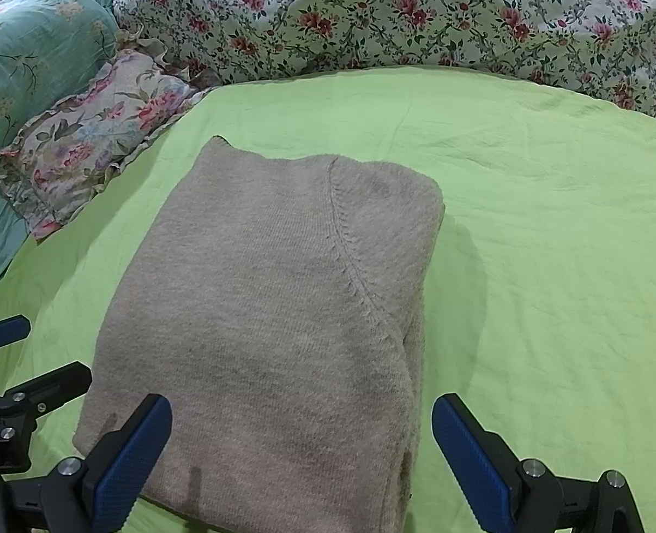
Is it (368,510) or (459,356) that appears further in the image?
(459,356)

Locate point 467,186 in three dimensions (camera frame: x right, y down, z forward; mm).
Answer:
(125, -73, 280)

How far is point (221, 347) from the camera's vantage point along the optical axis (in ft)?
0.58

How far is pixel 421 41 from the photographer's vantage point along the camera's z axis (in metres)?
0.40

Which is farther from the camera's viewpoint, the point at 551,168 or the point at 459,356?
the point at 551,168

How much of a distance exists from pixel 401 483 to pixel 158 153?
557mm

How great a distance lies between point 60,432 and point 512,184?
1.620 ft

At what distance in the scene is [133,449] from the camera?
2.81 inches

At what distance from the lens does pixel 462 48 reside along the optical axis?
0.39 m

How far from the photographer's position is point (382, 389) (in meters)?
0.14

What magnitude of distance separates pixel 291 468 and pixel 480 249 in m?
0.20

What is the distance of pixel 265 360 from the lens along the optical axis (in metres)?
0.17

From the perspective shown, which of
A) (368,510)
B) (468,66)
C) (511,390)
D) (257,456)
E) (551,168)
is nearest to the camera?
(368,510)

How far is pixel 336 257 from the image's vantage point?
191 millimetres

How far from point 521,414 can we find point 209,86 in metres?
0.71

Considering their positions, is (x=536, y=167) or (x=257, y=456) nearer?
(x=257, y=456)

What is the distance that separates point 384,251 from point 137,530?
26.5cm

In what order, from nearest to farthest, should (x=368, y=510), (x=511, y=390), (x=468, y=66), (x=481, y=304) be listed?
(x=368, y=510), (x=511, y=390), (x=481, y=304), (x=468, y=66)

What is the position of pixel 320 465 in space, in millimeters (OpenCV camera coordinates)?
(-2, 92, 137)

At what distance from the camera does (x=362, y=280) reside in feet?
0.58

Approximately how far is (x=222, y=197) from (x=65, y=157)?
0.45 meters

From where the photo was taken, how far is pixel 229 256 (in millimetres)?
212

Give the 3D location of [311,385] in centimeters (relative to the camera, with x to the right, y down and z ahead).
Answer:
(-0.8, 5.7, 15.6)
